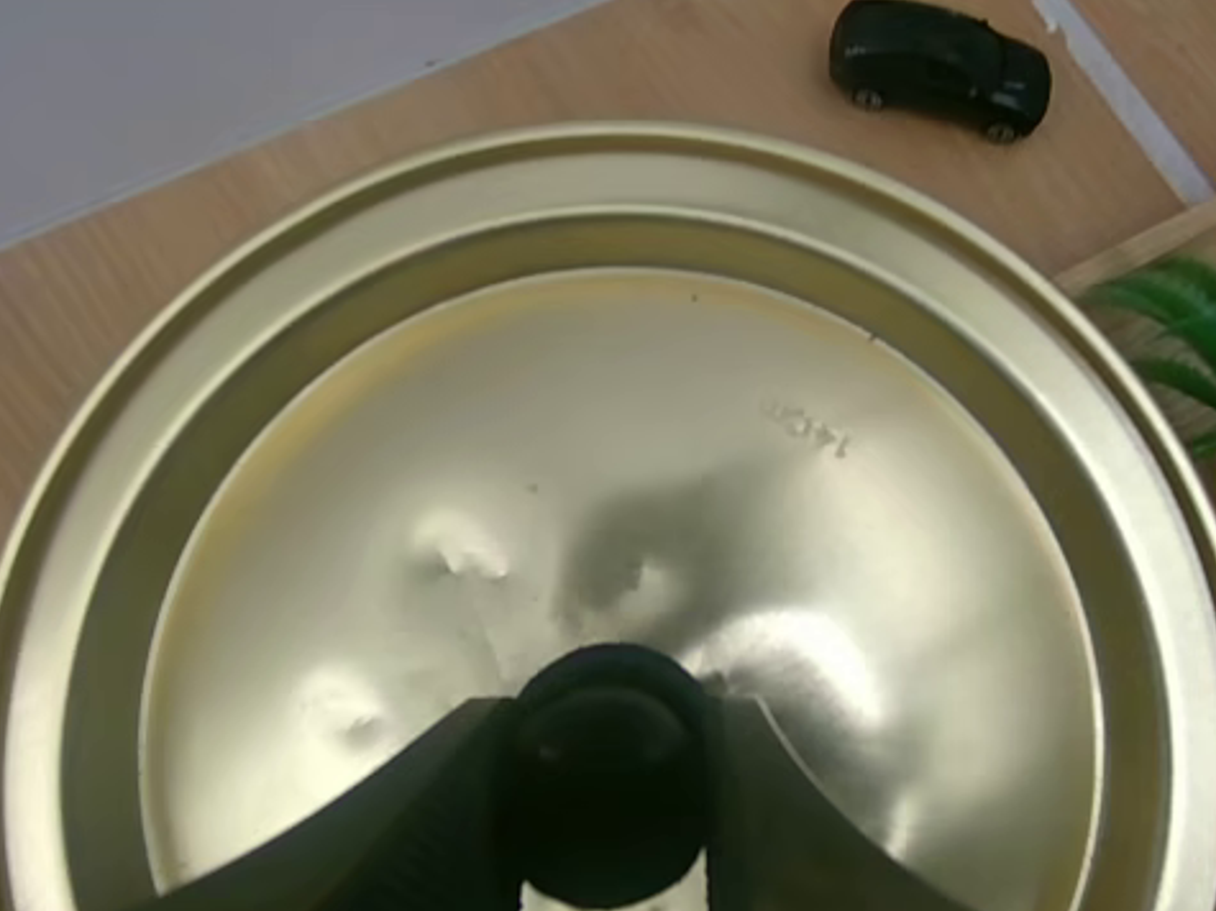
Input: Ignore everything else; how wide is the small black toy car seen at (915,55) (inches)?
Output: 1.1 in
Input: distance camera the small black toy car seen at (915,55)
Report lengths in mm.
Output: 288 mm
